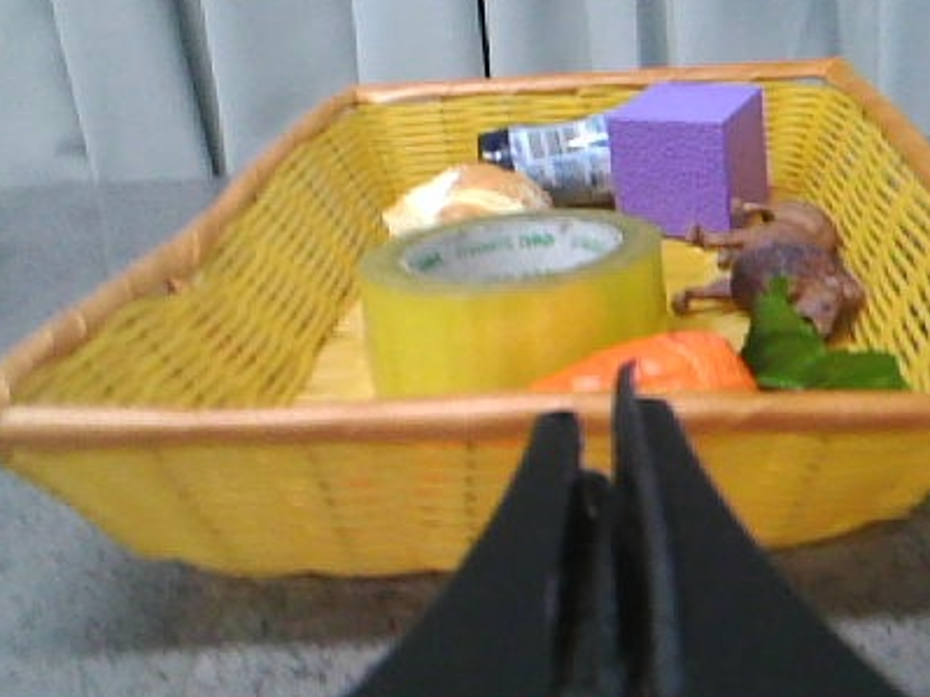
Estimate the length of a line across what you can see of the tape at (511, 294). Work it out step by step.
Actual span ≈ 10.3 cm
Edges: (365, 323), (663, 280)
Span in the image = √((663 − 365)² + (323 − 280)²) = 301 px
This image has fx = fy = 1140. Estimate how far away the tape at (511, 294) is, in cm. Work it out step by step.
Distance = focal length × actual span ÷ span in the image = 1140 × 10.3 ÷ 301 = 39.0 cm
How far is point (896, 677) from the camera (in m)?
0.27
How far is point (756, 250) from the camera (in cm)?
45.8
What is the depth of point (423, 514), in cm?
30.3
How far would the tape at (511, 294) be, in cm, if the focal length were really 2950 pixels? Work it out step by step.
Distance = focal length × actual span ÷ span in the image = 2950 × 10.3 ÷ 301 = 100.9 cm
